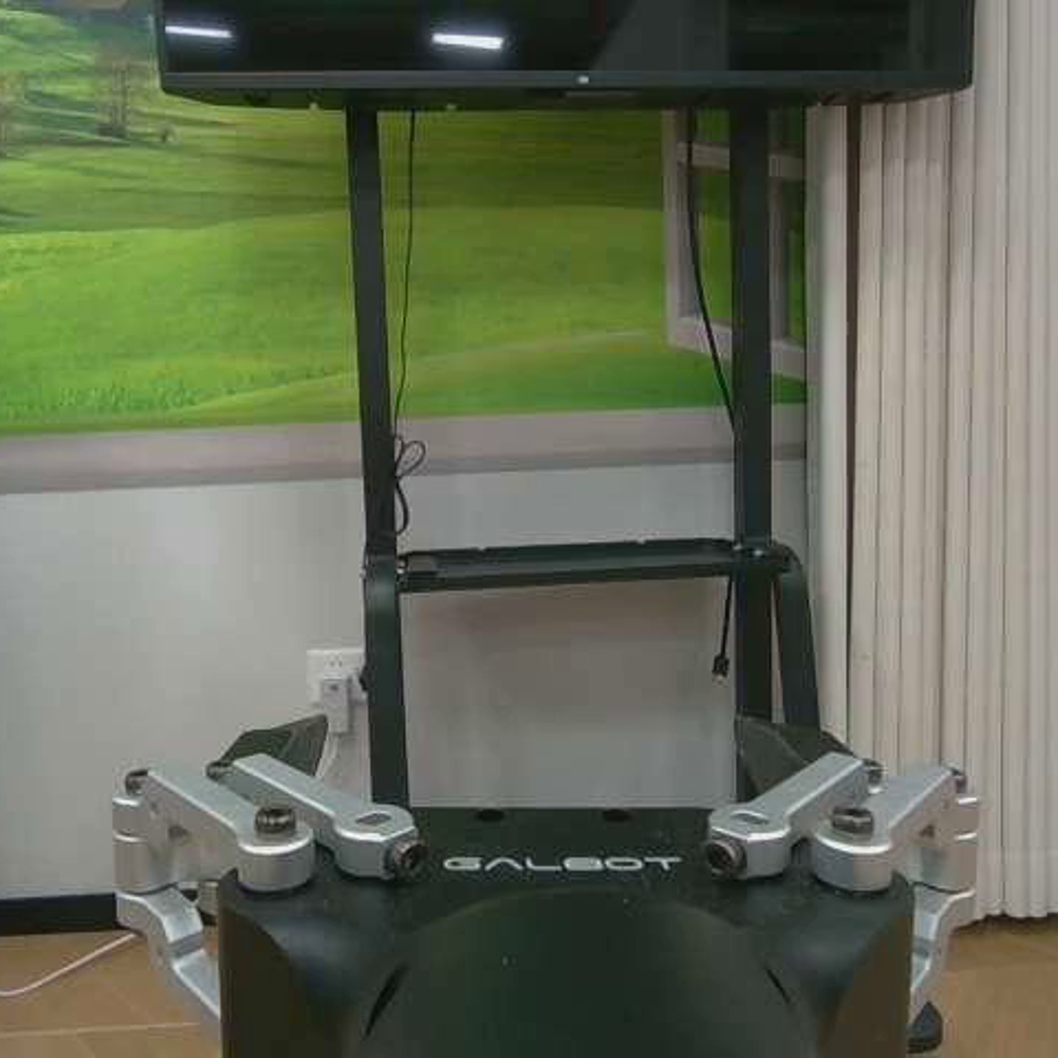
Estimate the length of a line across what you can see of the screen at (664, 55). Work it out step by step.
Physical size ≈ 96.8 cm
Endpoints: (157, 55), (970, 55)
Size in the image = 970 - 157 = 813 px
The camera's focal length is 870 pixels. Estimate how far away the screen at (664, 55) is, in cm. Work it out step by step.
Distance = focal length · physical size / size in the image = 870 · 96.8 / 813 = 103.6 cm
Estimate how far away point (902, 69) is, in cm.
105.1
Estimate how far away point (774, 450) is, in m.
1.323
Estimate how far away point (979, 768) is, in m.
1.199
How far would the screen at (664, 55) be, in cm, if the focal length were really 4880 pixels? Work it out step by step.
Distance = focal length · physical size / size in the image = 4880 · 96.8 / 813 = 581.0 cm
